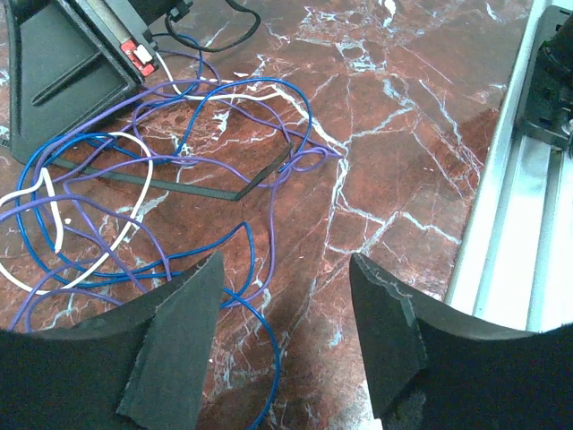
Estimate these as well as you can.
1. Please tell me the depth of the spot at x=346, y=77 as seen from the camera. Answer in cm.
28.1 cm.
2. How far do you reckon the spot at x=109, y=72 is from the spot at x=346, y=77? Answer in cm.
Roughly 17.2 cm.
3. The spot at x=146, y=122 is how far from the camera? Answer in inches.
Depth: 9.4 in.
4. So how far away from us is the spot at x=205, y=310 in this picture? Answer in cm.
Somewhere near 11.9 cm.
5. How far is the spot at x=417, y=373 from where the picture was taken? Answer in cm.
It's about 7.5 cm away.
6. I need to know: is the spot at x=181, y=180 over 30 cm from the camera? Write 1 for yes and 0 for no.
0
